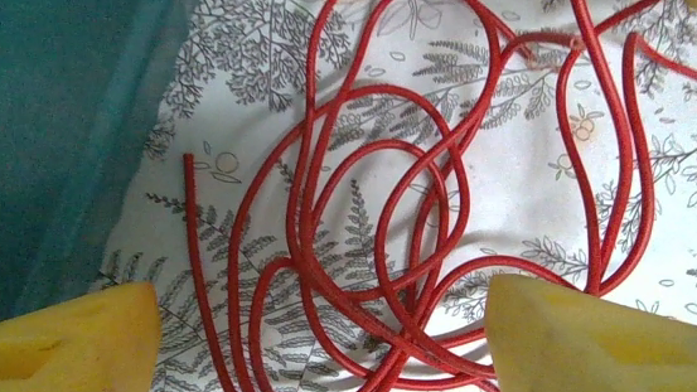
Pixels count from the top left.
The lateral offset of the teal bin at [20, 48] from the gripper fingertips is 10.2 cm to the left.
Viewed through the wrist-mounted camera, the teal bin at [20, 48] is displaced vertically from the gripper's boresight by 2.3 cm up.
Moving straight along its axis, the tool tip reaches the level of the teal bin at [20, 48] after 9.1 cm.
